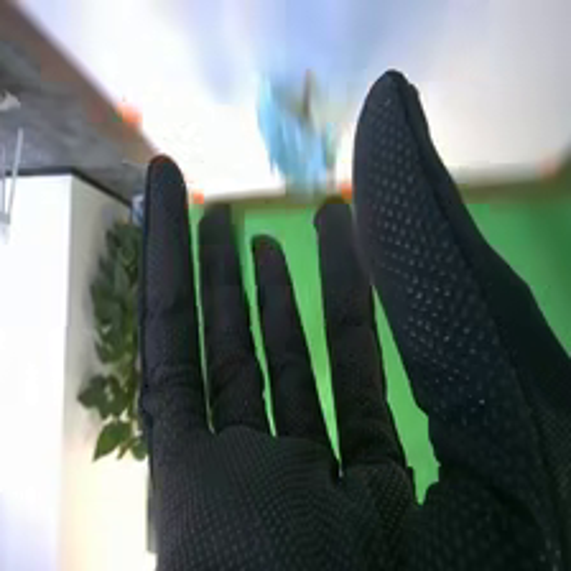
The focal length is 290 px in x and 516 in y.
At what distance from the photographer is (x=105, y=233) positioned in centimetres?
256.5

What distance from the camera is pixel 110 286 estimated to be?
8.439 ft

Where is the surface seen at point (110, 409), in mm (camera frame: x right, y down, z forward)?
(-1553, 619, 2502)

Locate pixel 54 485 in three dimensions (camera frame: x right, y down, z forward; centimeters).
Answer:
(-179.2, 87.4, 219.1)

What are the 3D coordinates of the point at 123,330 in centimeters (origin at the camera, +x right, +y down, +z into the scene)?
(-148.3, 23.7, 257.8)

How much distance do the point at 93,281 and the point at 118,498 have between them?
1.178m

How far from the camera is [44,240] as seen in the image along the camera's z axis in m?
2.316

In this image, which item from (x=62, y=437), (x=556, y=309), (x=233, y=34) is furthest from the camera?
(x=62, y=437)

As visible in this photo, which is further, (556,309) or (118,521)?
(118,521)

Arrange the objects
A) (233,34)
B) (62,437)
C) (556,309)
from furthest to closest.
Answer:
(62,437)
(556,309)
(233,34)

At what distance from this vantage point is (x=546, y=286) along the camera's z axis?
3.319 feet

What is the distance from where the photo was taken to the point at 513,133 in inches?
7.67

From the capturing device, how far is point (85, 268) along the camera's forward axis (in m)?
2.392

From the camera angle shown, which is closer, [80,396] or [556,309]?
[556,309]

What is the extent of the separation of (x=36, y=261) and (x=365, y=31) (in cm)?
300.2

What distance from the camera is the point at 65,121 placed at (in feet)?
6.824

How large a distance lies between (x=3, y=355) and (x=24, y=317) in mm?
232

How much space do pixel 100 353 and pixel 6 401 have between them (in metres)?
0.672

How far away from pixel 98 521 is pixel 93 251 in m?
1.328

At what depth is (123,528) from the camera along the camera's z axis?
274.2cm

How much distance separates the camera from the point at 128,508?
2.806 metres

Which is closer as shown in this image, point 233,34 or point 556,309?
point 233,34

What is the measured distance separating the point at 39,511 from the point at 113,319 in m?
0.942
